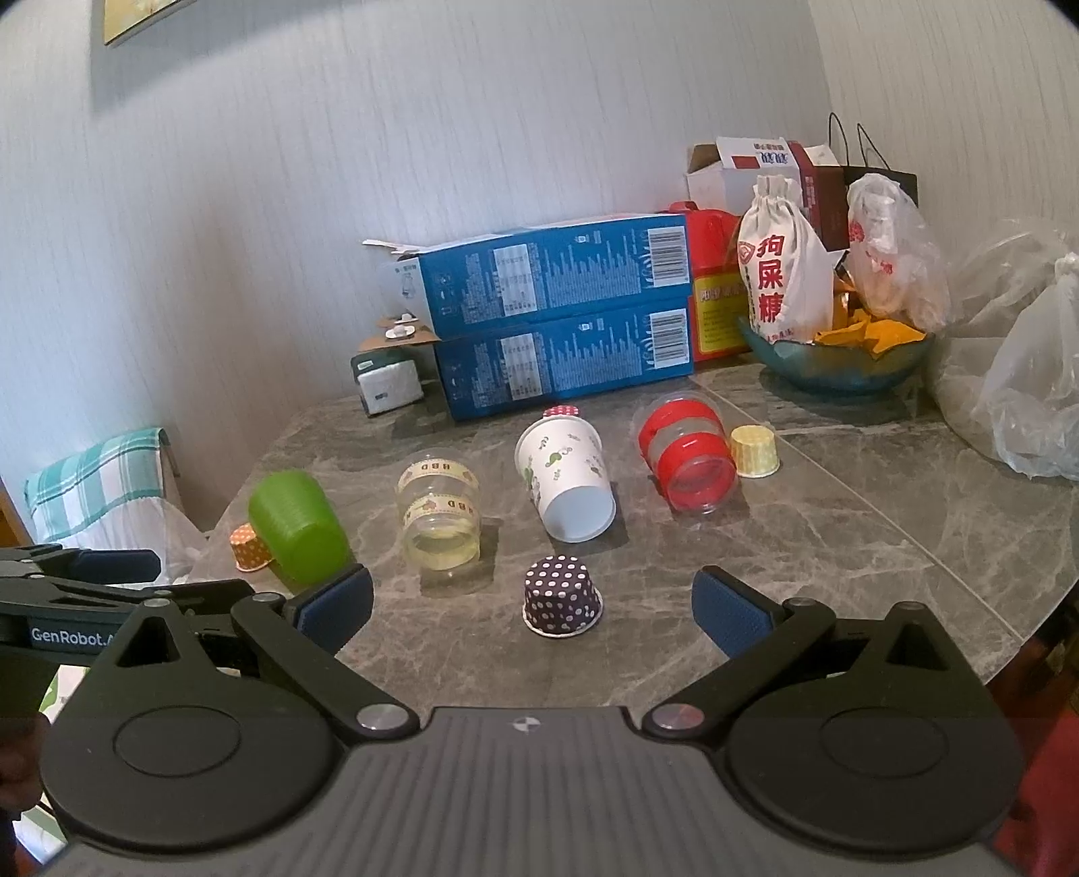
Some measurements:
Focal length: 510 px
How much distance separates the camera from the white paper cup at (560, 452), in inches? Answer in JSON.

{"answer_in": 14.1}

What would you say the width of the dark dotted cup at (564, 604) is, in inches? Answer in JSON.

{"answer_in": 1.8}

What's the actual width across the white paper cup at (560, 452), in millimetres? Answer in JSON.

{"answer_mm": 56}

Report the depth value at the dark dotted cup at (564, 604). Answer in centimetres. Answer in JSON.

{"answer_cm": 27.5}

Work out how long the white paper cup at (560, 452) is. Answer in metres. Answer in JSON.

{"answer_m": 0.099}

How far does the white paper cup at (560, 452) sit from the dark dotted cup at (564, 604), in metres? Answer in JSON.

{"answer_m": 0.120}

